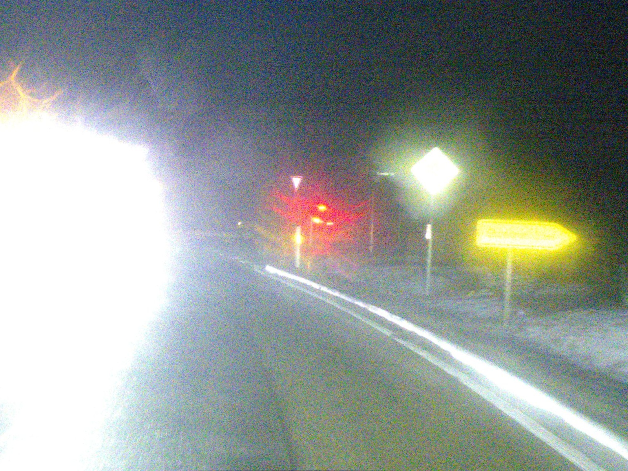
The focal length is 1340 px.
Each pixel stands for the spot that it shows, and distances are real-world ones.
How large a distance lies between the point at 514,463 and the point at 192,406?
123 inches

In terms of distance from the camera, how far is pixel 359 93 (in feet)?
76.7

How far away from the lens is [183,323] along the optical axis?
61.2 ft

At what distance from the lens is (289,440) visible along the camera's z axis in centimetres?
914

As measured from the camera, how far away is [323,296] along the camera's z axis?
24368mm

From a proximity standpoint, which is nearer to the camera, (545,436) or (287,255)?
(545,436)

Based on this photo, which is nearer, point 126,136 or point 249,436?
point 249,436

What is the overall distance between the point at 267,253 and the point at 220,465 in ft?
82.1

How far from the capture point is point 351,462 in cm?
842

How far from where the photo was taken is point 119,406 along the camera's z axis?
1069 centimetres

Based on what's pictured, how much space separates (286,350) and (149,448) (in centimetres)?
598

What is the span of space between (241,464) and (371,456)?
2.89ft

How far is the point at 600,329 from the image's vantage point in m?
15.5

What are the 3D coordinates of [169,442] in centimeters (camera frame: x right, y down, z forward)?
(-97, 138, 897)

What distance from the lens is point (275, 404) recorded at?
1073 centimetres

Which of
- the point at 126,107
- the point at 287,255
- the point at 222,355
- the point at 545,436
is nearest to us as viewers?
the point at 545,436

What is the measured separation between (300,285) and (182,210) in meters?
49.9

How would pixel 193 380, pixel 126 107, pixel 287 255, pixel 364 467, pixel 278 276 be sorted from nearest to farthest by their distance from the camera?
pixel 364 467
pixel 193 380
pixel 278 276
pixel 287 255
pixel 126 107

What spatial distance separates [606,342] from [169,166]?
63.5m

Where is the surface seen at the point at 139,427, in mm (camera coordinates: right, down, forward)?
(-1227, 1339, 9417)

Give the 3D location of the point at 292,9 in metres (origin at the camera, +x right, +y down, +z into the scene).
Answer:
(-0.57, -5.88, 35.17)

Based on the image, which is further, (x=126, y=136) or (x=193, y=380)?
(x=126, y=136)

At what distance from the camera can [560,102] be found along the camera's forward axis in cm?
2409
